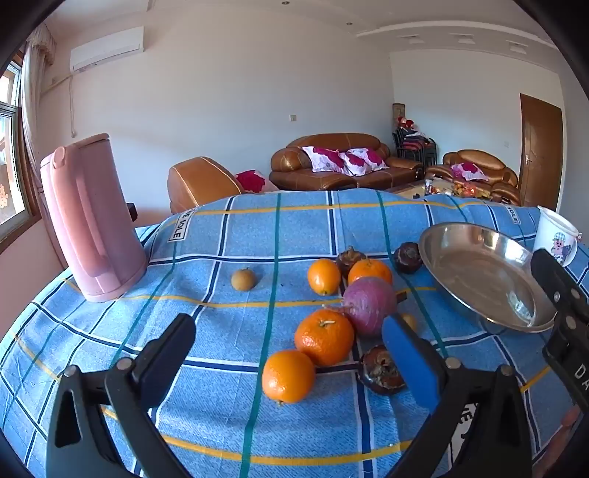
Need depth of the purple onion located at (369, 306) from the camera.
about 16.5 centimeters
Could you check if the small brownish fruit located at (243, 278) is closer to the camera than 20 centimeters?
no
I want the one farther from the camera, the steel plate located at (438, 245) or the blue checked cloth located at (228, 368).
the steel plate
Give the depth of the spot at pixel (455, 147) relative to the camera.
about 281.5 centimeters
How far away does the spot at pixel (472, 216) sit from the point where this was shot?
about 28.7 centimeters
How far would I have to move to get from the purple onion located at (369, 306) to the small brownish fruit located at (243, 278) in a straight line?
about 14.4 centimeters
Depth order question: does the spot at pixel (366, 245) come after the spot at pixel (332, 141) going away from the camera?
no
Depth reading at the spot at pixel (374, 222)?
about 30.8 centimeters
